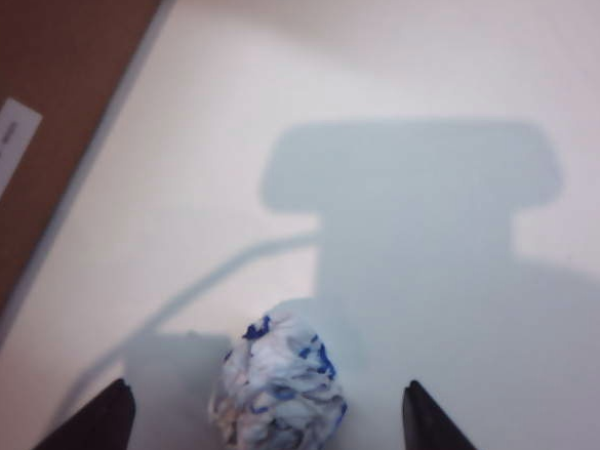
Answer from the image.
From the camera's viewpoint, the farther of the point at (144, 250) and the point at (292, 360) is the point at (144, 250).
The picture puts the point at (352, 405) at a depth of 5.1 inches.
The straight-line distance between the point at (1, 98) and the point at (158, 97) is 1.8 inches.
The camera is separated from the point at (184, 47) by 5.7 inches.
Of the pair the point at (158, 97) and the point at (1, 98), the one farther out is the point at (158, 97).
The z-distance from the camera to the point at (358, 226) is 5.3 inches.
